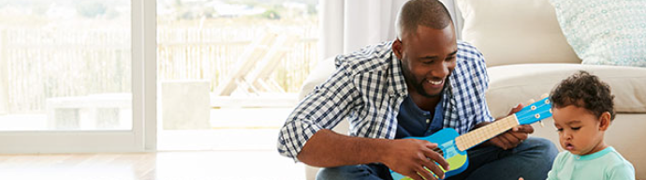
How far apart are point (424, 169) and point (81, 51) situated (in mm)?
3025

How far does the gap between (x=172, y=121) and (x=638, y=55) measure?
2.34m

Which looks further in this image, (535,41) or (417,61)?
(535,41)

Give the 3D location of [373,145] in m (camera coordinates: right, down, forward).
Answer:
(0.10, 0.11, 2.07)

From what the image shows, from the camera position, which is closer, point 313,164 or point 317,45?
point 313,164

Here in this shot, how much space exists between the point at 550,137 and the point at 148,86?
202cm

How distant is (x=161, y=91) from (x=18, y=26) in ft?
2.50

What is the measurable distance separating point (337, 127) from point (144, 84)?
4.80 feet

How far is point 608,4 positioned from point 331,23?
1.25m

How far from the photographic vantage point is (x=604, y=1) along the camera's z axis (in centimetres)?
397

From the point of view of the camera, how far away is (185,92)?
5.23 m

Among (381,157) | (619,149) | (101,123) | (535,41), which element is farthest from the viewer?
(101,123)

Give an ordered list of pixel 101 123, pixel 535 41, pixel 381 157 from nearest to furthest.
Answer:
pixel 381 157
pixel 535 41
pixel 101 123

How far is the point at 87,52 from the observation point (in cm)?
477

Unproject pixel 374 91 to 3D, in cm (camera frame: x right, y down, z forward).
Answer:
(11, 0, 229)

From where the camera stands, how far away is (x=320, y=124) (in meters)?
2.24

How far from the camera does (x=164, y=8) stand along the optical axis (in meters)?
5.16

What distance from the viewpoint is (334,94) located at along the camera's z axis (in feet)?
7.51

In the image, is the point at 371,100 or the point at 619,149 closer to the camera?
the point at 371,100

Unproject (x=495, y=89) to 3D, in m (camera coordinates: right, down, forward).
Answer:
(0.56, 0.00, 3.38)

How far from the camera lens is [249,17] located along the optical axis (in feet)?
17.3

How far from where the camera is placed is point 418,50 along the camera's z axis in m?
2.07

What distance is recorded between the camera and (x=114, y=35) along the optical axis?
4.76 meters
